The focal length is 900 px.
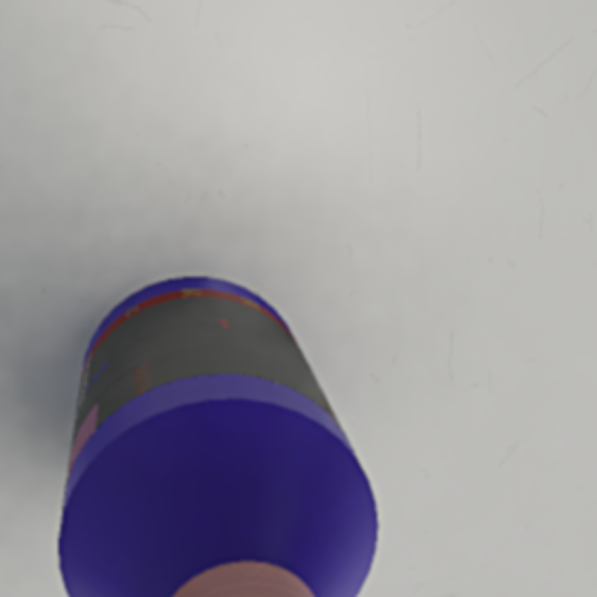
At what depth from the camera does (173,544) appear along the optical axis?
0.17 metres

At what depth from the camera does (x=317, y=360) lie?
29.1 centimetres

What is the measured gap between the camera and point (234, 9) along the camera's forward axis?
0.26 metres

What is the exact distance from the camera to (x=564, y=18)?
0.27m

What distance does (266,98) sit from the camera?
26.7cm

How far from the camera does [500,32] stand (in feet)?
0.89

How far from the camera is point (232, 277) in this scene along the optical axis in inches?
10.99

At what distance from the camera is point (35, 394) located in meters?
0.28

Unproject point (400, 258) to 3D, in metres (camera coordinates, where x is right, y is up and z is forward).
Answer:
(0.032, 0.013, 0.286)

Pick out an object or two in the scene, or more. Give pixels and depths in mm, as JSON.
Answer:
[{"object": "bottle", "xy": [213, 508], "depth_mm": 167}]
